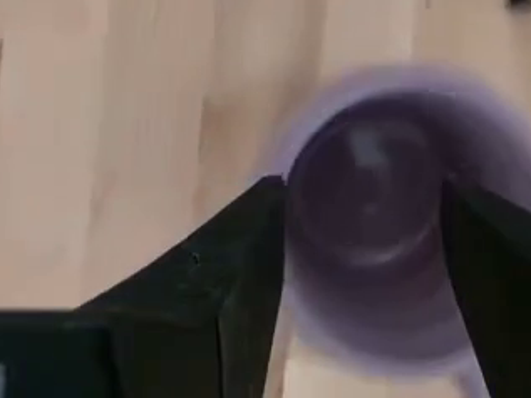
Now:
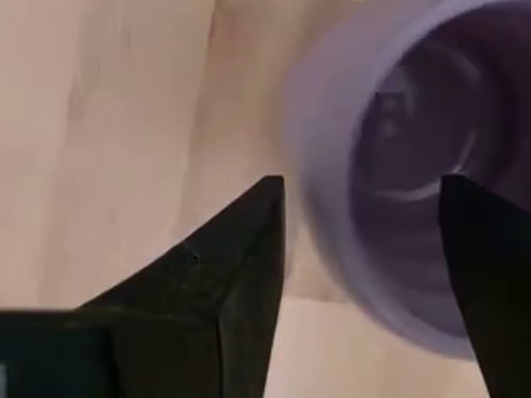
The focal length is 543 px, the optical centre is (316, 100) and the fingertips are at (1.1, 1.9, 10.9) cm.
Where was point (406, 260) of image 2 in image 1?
[389, 312]
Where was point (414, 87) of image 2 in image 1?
[381, 151]
